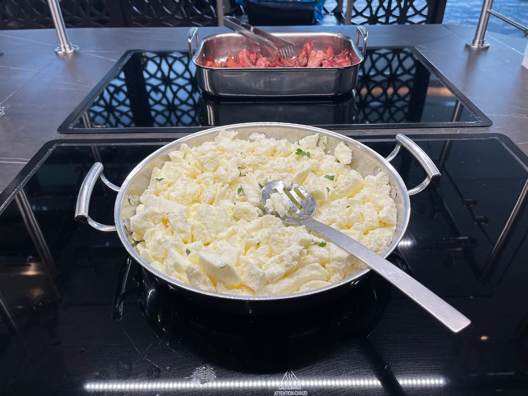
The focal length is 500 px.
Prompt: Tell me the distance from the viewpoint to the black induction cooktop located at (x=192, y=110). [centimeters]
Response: 106.5 cm

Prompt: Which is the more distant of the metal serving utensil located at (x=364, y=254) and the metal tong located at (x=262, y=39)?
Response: the metal tong

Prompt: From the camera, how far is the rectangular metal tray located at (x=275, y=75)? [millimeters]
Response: 1011 mm

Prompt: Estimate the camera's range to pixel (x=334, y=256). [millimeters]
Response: 612 mm

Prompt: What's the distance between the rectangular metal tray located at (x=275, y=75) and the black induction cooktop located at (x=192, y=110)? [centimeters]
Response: 19.4 cm

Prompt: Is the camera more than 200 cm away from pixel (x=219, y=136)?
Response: no

